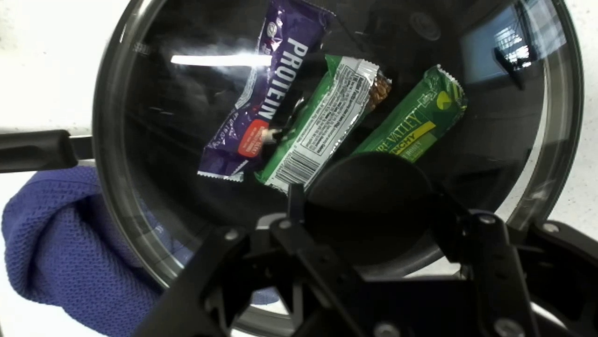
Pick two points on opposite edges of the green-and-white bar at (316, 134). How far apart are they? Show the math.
Physical size ≈ 12.3 cm
Endpoints: (283, 191), (362, 59)
Size in pixels = √((362 − 283)² + (191 − 59)²) = 154 px
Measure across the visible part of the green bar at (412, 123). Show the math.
Physical size ≈ 4.2 cm
Endpoints: (395, 107), (434, 143)
Size in pixels = √((434 − 395)² + (143 − 107)²) = 53 px
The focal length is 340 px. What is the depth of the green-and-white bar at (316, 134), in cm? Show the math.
Distance = focal length × physical size ÷ size in pixels = 340 × 12.3 ÷ 154 = 27.2 cm
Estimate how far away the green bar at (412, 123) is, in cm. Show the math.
Distance = focal length × physical size ÷ size in pixels = 340 × 4.2 ÷ 53 = 26.9 cm
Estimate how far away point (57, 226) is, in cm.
28.7
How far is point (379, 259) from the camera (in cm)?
15.5
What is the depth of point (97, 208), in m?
0.31
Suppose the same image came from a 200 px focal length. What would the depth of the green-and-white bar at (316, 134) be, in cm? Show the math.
Distance = focal length × physical size ÷ size in pixels = 200 × 12.3 ÷ 154 = 16.0 cm
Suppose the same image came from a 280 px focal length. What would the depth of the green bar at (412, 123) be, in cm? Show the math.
Distance = focal length × physical size ÷ size in pixels = 280 × 4.2 ÷ 53 = 22.2 cm
